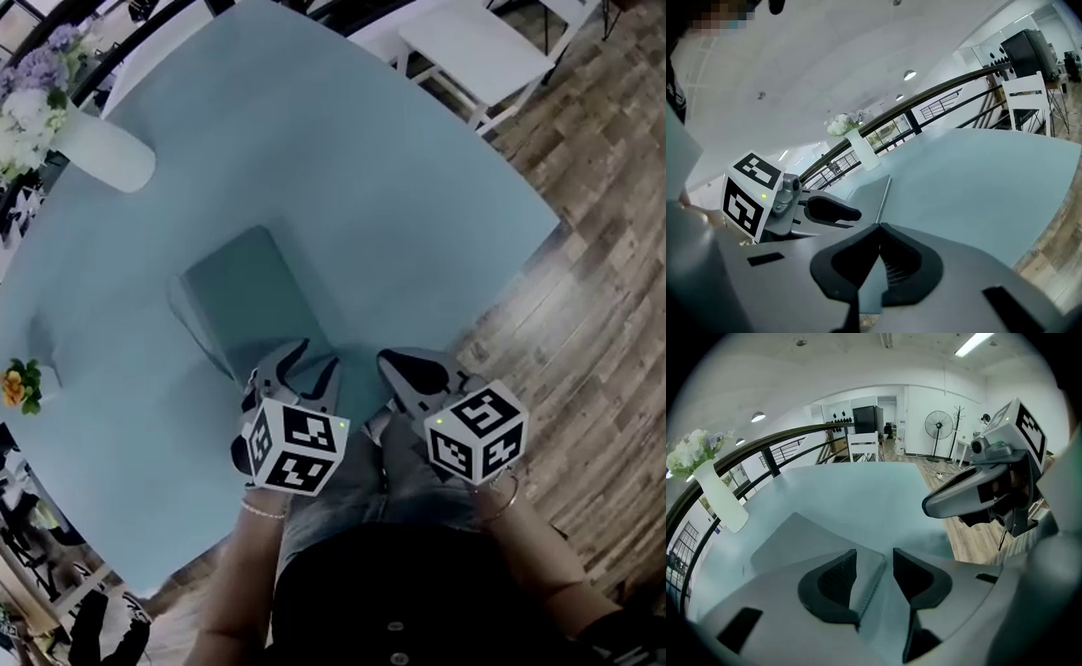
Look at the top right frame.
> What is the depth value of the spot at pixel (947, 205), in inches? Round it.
The depth is 6 in.
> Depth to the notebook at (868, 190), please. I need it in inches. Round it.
Depth: 14 in.
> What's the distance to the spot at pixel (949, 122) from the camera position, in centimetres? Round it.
195 cm from the camera.
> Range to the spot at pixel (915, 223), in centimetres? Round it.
The camera is 16 cm from the spot at pixel (915, 223).
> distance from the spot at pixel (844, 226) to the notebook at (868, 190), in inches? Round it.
Straight line: 8 in.
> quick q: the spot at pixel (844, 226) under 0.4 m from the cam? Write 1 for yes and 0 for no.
1
